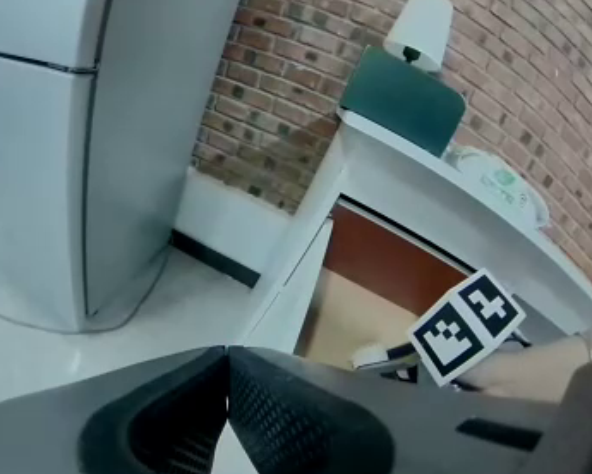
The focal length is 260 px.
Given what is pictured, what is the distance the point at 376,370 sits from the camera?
31.4 cm

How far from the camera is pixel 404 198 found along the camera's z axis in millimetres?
340

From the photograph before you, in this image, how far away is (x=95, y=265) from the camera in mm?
525

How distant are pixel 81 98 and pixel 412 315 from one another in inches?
27.01

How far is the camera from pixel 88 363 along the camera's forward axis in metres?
0.577

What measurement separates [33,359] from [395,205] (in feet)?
3.185

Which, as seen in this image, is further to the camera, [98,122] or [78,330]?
[78,330]

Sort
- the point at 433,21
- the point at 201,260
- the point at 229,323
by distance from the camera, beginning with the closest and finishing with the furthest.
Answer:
the point at 433,21 < the point at 229,323 < the point at 201,260

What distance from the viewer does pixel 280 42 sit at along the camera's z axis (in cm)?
72.8

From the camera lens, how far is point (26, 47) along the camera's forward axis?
0.193 metres

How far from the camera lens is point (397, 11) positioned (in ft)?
2.147

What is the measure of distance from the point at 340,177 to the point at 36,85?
477mm

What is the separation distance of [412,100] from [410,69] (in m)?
0.038

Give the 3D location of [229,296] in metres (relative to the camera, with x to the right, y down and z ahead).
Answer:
(-0.282, 0.262, 1.085)

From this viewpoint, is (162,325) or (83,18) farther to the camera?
(162,325)

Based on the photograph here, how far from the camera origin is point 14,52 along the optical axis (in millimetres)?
193

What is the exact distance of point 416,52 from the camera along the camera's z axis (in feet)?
1.947

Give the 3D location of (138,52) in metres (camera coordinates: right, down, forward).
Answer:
(-0.266, -0.338, 0.340)

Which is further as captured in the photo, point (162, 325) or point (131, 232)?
point (162, 325)

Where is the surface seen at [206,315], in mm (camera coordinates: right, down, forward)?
(-343, 318, 965)

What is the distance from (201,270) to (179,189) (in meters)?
0.381

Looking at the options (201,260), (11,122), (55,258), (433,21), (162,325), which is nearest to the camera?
(11,122)

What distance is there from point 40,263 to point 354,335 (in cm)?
70.5
